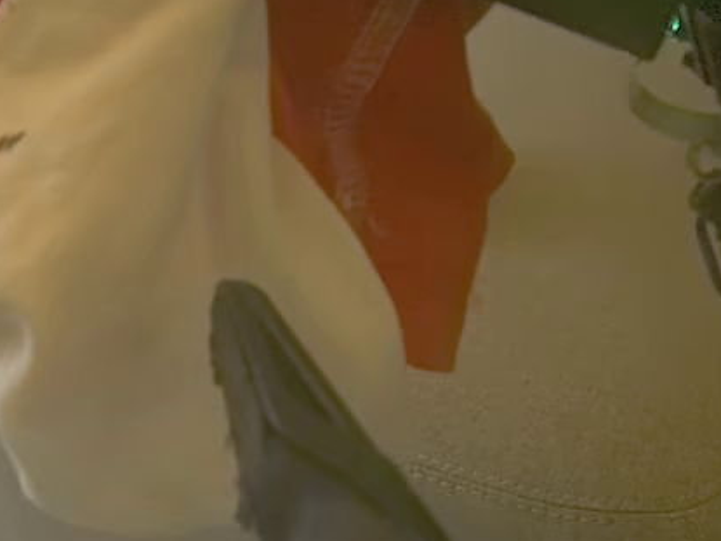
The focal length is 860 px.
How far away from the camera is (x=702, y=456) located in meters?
0.454

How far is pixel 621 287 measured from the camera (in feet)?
1.753

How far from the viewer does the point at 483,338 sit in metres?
0.501

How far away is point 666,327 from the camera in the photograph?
1.673 ft

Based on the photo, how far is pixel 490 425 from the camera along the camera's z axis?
45.9 centimetres

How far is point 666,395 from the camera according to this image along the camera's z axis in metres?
0.473

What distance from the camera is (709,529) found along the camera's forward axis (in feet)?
1.435

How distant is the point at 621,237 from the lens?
22.72 inches

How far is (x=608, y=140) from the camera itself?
0.701 metres

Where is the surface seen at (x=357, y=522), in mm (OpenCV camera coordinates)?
(-1, 21, 76)
